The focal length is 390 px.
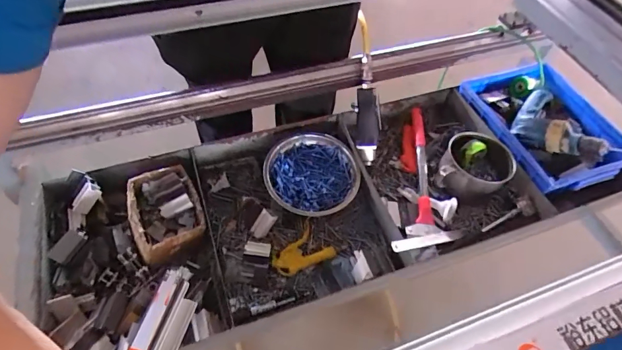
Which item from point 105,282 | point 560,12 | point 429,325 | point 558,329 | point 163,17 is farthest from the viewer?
point 429,325

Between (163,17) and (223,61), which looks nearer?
(163,17)

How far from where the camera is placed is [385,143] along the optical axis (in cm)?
97.1

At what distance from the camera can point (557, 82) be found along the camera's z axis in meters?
1.029

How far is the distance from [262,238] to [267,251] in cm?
5.8

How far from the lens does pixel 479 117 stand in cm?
94.2

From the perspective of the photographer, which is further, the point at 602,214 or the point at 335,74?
the point at 602,214

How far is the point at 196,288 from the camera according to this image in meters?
0.682

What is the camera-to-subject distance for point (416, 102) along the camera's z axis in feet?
3.297

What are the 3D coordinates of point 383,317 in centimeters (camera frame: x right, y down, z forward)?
(22.5, 44.5, 120.0)

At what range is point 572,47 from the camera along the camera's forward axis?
31.92 inches

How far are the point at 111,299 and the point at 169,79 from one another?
693mm

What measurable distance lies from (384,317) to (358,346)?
0.388ft

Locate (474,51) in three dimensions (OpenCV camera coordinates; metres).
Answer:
(0.396, -0.299, 0.934)

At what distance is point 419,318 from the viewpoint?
3.866 ft

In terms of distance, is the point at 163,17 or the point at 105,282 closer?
the point at 163,17

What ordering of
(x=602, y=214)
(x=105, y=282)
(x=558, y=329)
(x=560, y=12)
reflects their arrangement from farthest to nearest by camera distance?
(x=602, y=214), (x=560, y=12), (x=105, y=282), (x=558, y=329)

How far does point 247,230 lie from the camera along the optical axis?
2.650 feet

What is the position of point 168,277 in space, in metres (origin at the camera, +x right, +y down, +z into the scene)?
(-0.224, 0.160, 0.603)

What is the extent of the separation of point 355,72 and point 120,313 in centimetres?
65.7

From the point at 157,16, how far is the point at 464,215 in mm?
721

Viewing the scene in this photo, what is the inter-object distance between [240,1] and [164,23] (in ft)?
0.468

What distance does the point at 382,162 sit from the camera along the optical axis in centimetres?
93.9
